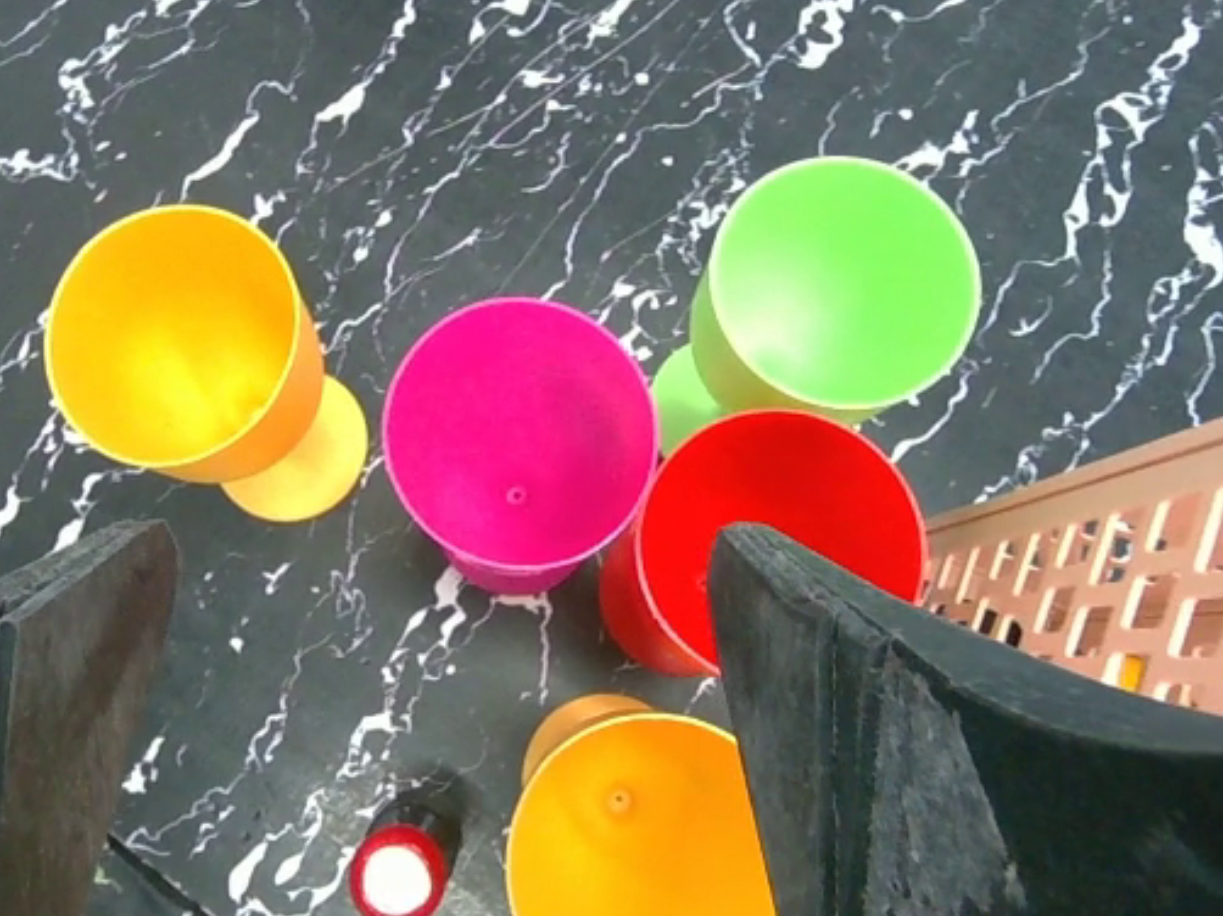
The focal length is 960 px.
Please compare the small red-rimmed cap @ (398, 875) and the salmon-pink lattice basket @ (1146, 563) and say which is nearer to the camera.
The salmon-pink lattice basket
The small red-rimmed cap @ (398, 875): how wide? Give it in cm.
Approximately 3.5 centimetres
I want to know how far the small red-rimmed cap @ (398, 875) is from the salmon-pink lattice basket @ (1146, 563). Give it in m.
Approximately 0.255 metres
